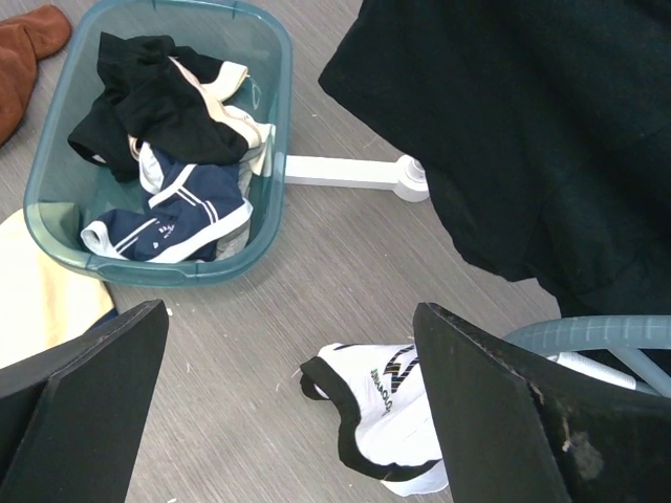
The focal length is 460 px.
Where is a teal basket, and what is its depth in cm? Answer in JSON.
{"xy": [229, 30], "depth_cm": 57.8}
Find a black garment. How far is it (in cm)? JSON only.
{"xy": [603, 230], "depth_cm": 20.7}
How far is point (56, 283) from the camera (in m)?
0.456
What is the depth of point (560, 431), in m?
0.069
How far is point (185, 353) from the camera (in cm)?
47.8
